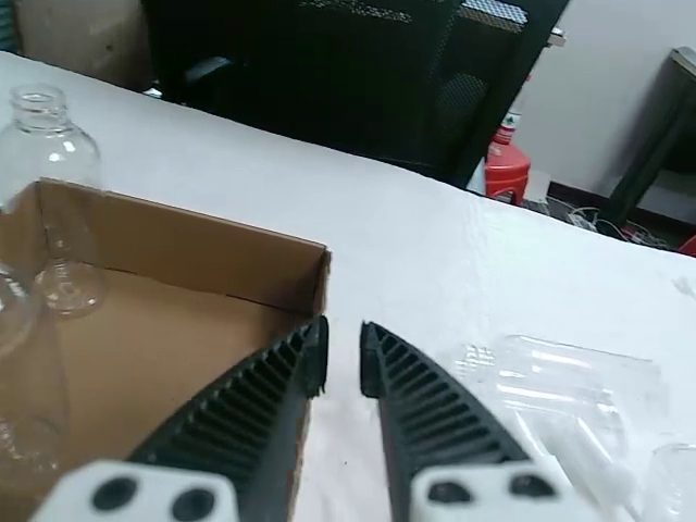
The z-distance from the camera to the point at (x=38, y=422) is eight inches.
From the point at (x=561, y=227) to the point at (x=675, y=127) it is seventy-five inches.
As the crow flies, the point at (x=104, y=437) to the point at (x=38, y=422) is one inch.
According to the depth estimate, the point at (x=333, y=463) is nine inches from the camera.
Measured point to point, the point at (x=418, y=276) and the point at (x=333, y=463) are six inches apart.
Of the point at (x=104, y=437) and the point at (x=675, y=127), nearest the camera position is the point at (x=104, y=437).
